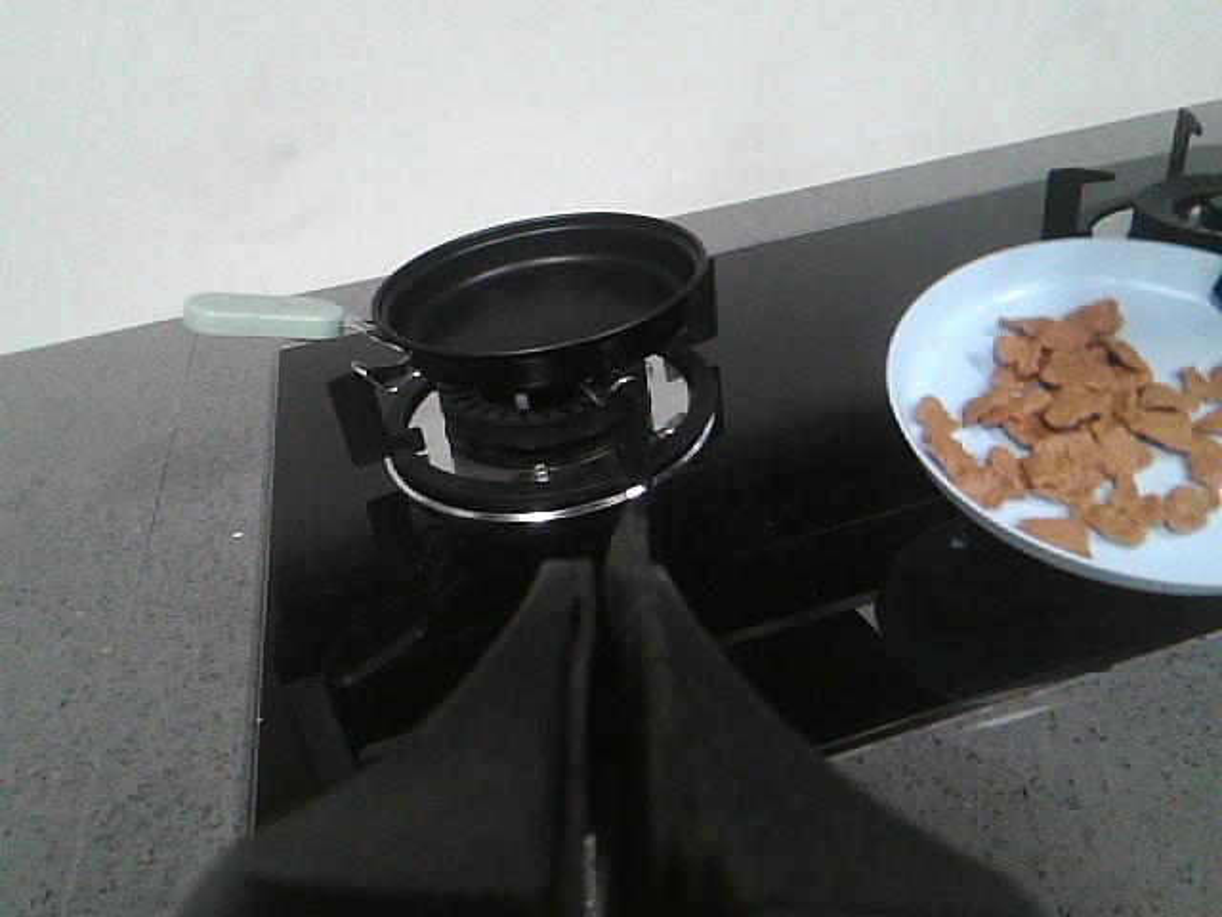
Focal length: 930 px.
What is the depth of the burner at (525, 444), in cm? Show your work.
Actual size ≈ 16.7 cm
Edges: (386, 460), (714, 423)
Apparent size = √((714 − 386)² + (460 − 423)²) = 330 px
Distance = focal length × actual size ÷ apparent size = 930 × 16.7 ÷ 330 = 47.1 cm
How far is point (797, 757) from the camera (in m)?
0.07
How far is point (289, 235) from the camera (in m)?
0.69
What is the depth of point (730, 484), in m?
0.44
